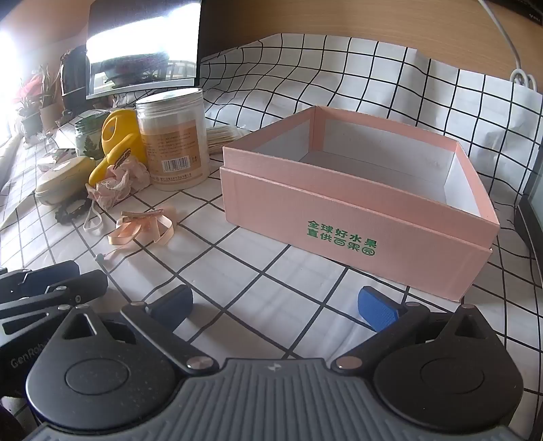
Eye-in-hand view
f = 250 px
Operator: Please identify which of the spot at pixel x=181, y=277 and the spot at pixel x=76, y=296 is nearest the camera.
A: the spot at pixel x=76, y=296
B: the spot at pixel x=181, y=277
Robot: A: the spot at pixel x=76, y=296
Operator: Please identify which of the spot at pixel x=224, y=89 and the spot at pixel x=68, y=255 is nearest the camera.
A: the spot at pixel x=224, y=89
B: the spot at pixel x=68, y=255
Robot: B: the spot at pixel x=68, y=255
Operator: Please identify which of the spot at pixel x=409, y=46 and the spot at pixel x=218, y=271 is nearest the camera.
A: the spot at pixel x=409, y=46
B: the spot at pixel x=218, y=271
Robot: B: the spot at pixel x=218, y=271
Operator: Please estimate how far the spot at pixel x=181, y=277 lies from the spot at pixel x=218, y=271.
A: 11.8 cm
B: 5.7 cm
C: 24.7 cm
D: 2.7 cm
Robot: D: 2.7 cm
Operator: Please report the distance between the lens and the spot at pixel x=117, y=49.
A: 10.0 cm
B: 48.4 cm
C: 22.0 cm
Robot: B: 48.4 cm
Operator: Quick check: how far is the spot at pixel x=117, y=49 from the spot at pixel x=76, y=296?
A: 34.1 cm
B: 71.0 cm
Robot: B: 71.0 cm
